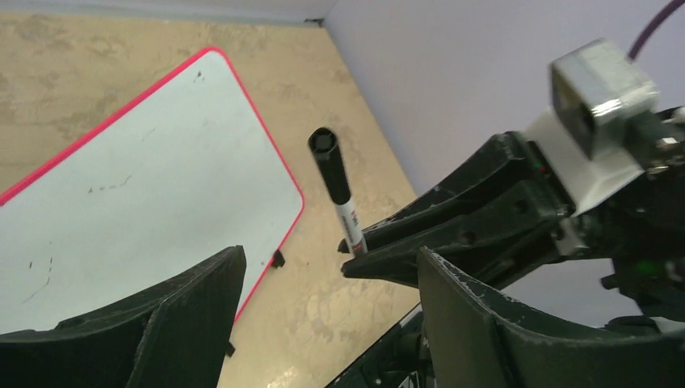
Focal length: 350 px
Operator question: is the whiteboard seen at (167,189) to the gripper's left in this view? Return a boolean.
True
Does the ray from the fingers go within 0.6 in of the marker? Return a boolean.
False
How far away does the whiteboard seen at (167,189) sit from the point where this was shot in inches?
15.3 in
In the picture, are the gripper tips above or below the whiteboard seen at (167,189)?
Below
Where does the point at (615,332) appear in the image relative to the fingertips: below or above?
Below
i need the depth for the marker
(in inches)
5.4 in
